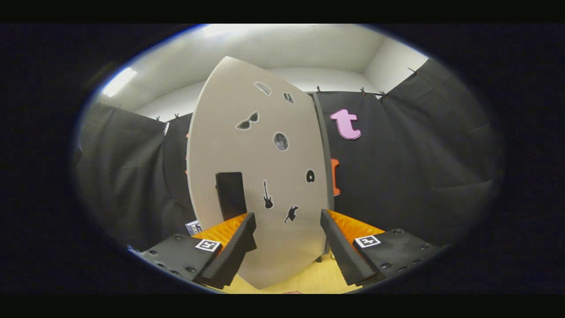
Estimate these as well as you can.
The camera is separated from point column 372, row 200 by 33 inches.
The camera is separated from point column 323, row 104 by 38 inches.
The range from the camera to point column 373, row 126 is 35 inches.
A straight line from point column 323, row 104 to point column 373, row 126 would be 17 inches long.
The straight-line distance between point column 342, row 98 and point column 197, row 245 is 48 inches.
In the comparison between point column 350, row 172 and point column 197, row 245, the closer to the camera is point column 197, row 245.
